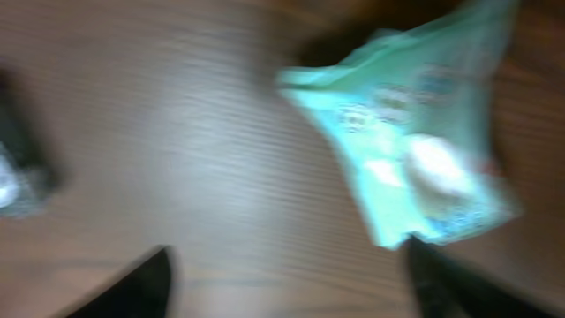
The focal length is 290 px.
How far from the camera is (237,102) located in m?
0.141

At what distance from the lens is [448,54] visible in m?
0.119

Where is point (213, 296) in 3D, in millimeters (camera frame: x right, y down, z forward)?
(-53, 110, 227)

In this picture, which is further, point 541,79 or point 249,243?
point 249,243

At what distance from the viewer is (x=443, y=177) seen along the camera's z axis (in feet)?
0.413

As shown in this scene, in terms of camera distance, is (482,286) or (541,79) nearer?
(482,286)

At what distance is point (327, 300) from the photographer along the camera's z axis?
0.226 metres

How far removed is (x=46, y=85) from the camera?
139 mm

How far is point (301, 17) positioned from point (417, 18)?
0.048 m

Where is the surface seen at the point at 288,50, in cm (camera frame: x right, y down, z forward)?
(0.4, -4.8, 12.7)

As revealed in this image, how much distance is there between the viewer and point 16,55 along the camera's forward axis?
0.132 metres

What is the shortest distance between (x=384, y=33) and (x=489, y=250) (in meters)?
0.165

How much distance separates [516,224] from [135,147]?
0.234 metres

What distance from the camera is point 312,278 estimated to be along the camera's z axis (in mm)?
212

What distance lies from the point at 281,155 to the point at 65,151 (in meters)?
0.120

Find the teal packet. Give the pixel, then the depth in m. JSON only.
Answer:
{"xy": [414, 150], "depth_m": 0.122}

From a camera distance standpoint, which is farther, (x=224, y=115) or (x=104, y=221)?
(x=104, y=221)

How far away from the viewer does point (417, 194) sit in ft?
0.424
